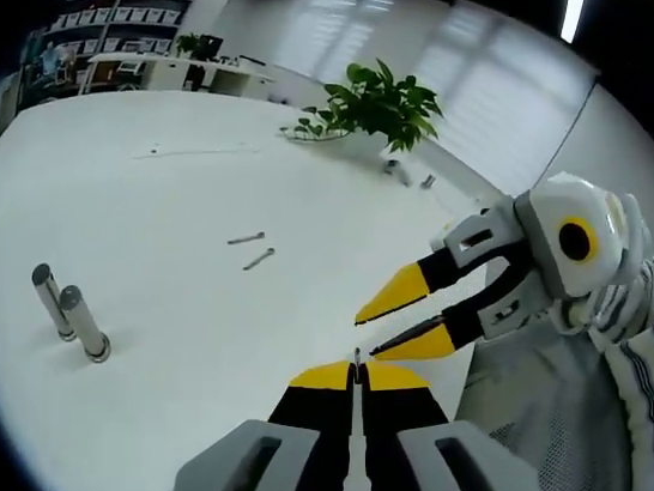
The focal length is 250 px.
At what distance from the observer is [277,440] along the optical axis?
5.1 cm

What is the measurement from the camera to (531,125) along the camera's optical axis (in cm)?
156.5

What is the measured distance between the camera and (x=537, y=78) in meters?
1.362

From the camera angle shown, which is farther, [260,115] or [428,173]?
[428,173]

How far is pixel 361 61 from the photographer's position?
2.408 metres

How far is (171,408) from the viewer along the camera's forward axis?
0.126 meters

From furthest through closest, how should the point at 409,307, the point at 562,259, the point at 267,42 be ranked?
1. the point at 267,42
2. the point at 409,307
3. the point at 562,259

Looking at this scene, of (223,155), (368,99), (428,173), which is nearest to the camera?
(223,155)

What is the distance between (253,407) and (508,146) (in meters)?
2.560

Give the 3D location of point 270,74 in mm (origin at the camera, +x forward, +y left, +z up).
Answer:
(3233, 954, 2637)

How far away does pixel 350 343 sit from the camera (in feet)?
0.803

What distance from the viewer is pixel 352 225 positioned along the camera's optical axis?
1.453 ft

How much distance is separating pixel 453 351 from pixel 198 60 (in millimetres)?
3506

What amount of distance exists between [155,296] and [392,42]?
316.1 cm

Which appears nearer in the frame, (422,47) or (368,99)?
(368,99)

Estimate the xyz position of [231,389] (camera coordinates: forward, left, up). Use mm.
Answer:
(160, 75, -107)

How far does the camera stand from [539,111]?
146.8 cm

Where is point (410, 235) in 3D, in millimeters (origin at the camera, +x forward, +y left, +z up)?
(529, -180, 23)

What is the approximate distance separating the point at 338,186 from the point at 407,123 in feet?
1.273

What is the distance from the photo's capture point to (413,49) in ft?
6.621

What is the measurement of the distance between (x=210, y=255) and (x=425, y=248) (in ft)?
1.383

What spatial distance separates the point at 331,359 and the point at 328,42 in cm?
366.5

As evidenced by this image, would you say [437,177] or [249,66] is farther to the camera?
[249,66]
